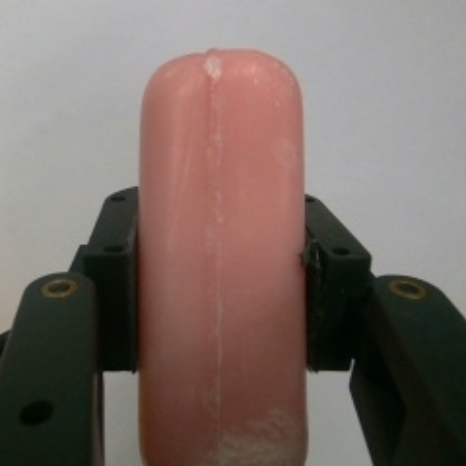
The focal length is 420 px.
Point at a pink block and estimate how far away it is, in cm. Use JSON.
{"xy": [220, 237], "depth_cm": 7.7}
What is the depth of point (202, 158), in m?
0.078
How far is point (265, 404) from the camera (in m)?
0.076
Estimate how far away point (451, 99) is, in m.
0.260
